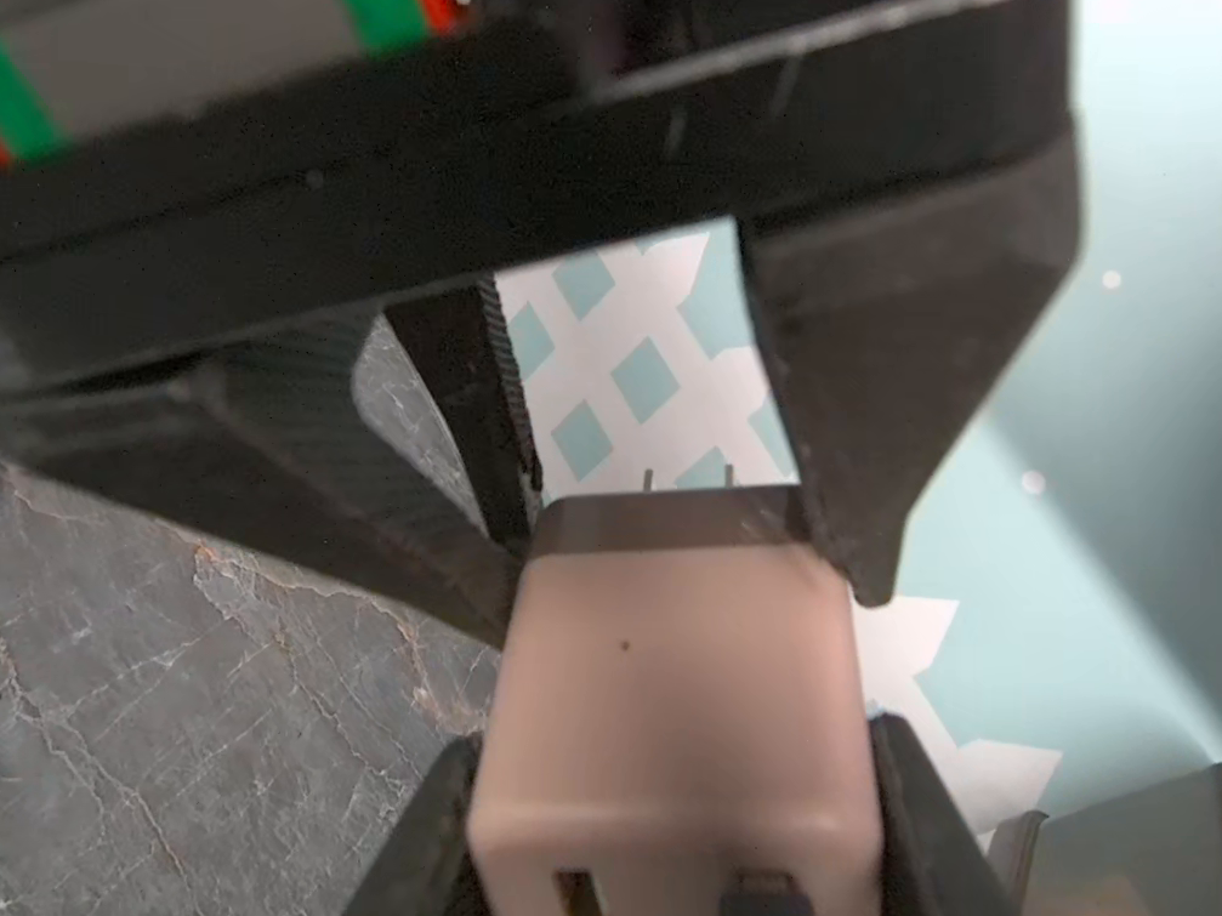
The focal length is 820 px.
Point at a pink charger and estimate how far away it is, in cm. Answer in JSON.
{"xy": [676, 764], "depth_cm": 7.8}
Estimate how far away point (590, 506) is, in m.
0.104
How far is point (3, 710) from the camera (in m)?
0.238
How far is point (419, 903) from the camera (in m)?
0.070
